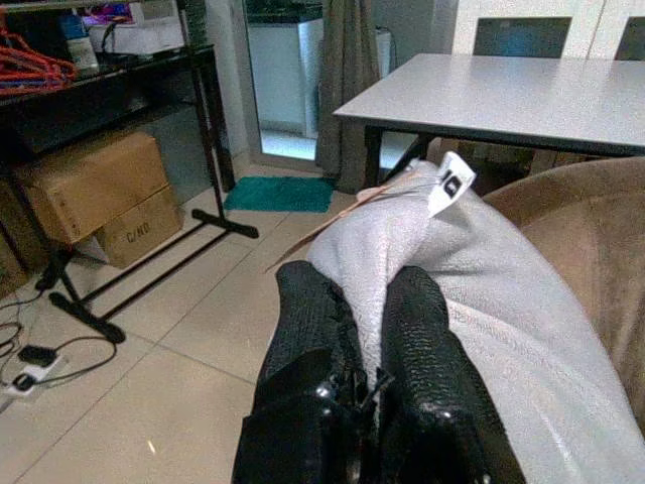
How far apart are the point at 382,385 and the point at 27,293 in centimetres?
166.0

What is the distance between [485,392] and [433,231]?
49 mm

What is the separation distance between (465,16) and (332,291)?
1227 mm

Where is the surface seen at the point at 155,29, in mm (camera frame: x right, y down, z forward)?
(-557, -688, 1334)

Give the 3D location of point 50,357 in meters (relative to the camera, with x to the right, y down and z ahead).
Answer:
(-0.736, 0.316, 1.091)

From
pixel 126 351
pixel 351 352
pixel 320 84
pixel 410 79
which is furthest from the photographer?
pixel 320 84

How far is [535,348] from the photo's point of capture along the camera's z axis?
105mm

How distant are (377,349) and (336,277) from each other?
0.055ft

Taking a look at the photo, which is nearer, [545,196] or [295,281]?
[295,281]

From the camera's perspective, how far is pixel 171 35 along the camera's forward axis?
1391mm

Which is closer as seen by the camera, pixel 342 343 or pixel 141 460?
pixel 342 343

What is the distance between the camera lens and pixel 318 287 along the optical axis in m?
0.077

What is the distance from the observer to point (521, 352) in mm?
103

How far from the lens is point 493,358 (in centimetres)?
9.8

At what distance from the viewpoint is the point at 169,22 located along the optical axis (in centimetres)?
137.1

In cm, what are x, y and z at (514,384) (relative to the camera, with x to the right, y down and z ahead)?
(4.4, 3.3, 9.4)

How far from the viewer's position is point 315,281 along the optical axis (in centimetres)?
7.8

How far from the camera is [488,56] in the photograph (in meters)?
1.058

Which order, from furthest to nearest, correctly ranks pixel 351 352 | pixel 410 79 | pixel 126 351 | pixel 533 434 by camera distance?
pixel 126 351, pixel 410 79, pixel 533 434, pixel 351 352

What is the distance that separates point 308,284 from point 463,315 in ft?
0.158

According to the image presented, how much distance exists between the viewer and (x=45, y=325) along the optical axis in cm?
125.3

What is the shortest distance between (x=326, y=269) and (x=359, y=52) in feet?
4.955

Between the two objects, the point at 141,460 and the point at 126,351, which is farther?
the point at 126,351
